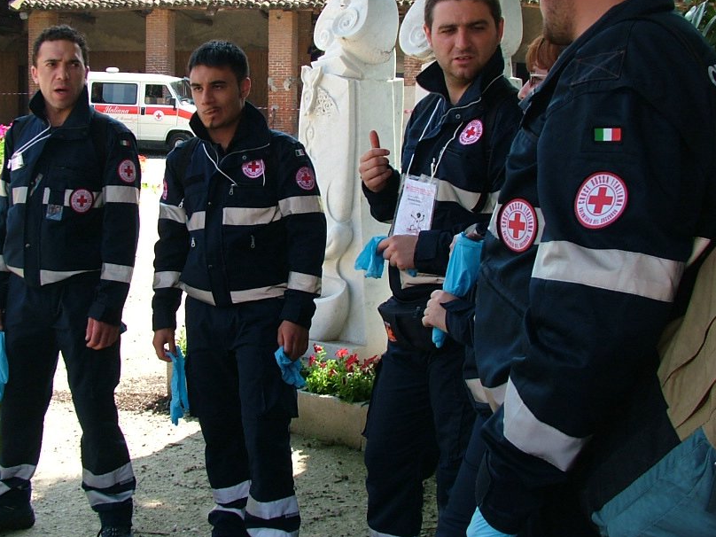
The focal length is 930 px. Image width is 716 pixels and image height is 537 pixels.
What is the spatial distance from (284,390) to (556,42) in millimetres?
1896

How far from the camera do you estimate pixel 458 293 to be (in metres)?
2.27

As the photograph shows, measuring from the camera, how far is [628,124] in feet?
5.18

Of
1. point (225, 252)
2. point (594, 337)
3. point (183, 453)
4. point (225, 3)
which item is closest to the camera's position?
point (594, 337)

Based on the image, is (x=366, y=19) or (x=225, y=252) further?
(x=366, y=19)

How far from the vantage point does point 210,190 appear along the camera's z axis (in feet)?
11.4

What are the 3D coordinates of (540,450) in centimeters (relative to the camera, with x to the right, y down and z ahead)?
(31, 31, 164)

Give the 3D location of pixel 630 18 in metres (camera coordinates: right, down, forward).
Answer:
(0.48, -0.45, 1.67)

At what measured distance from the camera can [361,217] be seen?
5.54 meters

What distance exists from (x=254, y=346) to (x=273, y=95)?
24608 millimetres

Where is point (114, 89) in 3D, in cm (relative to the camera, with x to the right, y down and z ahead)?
(-685, -502, 2568)

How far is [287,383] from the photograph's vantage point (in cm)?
344

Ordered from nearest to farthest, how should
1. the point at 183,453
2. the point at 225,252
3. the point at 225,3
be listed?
the point at 225,252, the point at 183,453, the point at 225,3

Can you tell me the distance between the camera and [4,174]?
12.6 ft

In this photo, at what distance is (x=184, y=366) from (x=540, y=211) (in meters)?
2.26

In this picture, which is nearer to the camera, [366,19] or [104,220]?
[104,220]

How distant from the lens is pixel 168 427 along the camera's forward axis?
17.2 ft

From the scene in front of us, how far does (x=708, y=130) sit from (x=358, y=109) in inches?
153

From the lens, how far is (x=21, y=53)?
103 ft

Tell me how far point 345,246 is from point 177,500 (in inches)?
74.4

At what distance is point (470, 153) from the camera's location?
283 cm

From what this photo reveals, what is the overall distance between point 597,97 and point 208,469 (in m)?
2.50

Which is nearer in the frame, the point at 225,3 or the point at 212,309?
the point at 212,309
